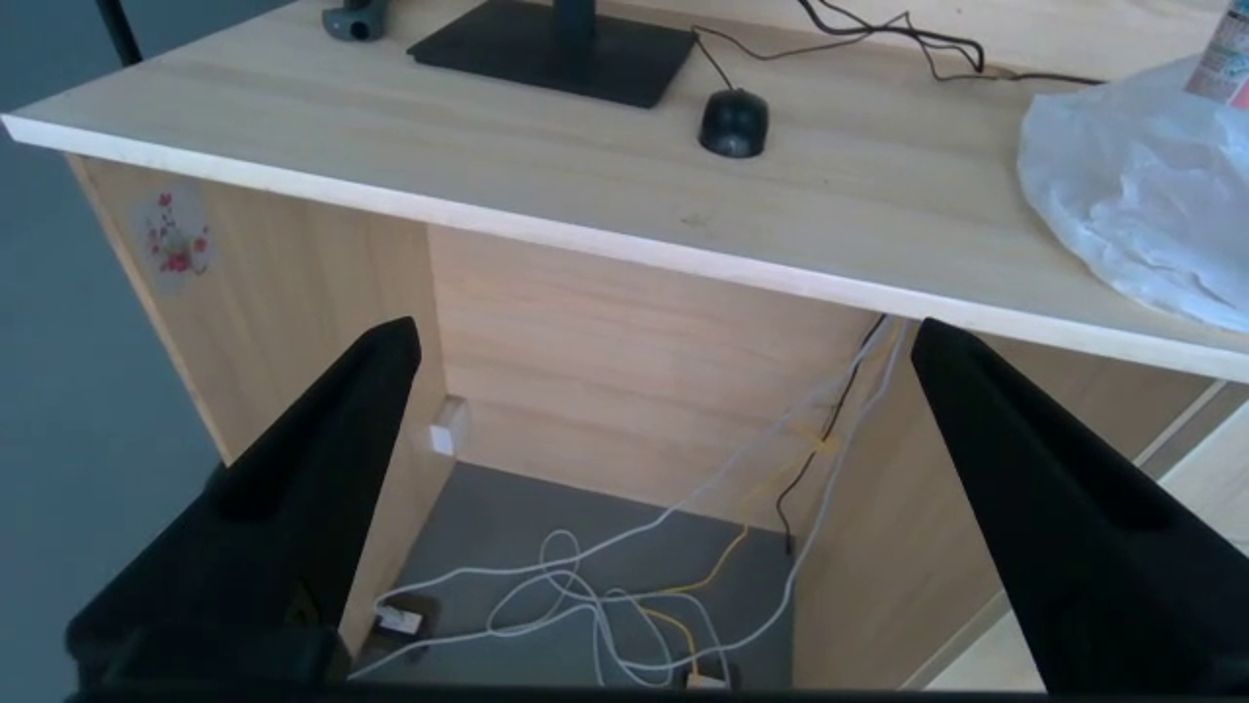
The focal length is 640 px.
viewer distance to the black mouse @ column 734, row 118 - 0.462 m
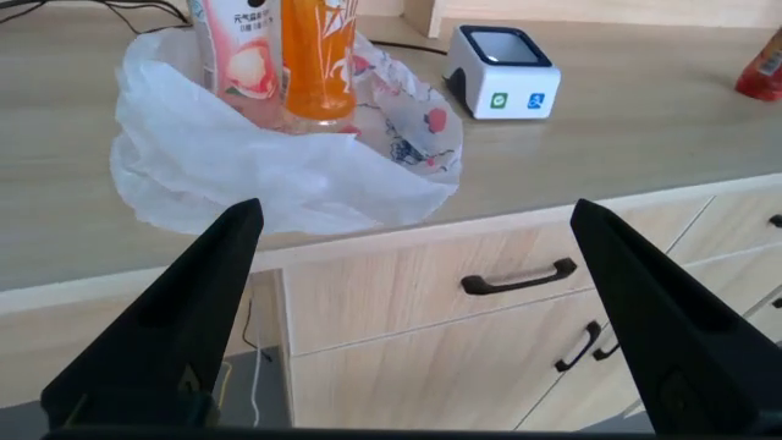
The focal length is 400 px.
viewer distance to the orange bottle @ column 319, row 20 - 0.311 m
